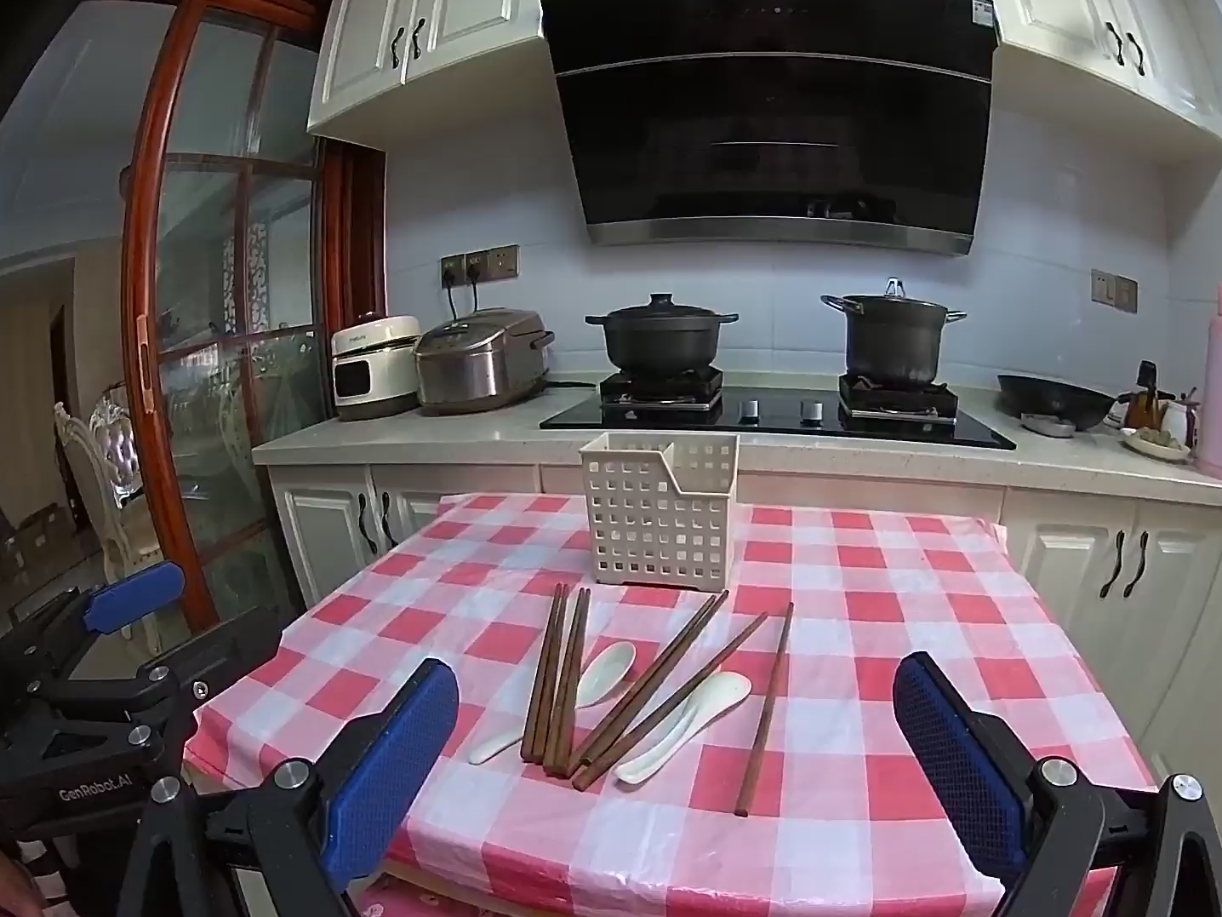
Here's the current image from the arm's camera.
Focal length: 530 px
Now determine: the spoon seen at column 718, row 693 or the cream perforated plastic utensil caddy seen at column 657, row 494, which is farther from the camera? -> the cream perforated plastic utensil caddy
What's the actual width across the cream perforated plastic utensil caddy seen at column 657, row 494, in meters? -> approx. 0.148 meters
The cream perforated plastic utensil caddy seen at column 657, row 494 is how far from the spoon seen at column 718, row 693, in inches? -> approx. 8.2 inches
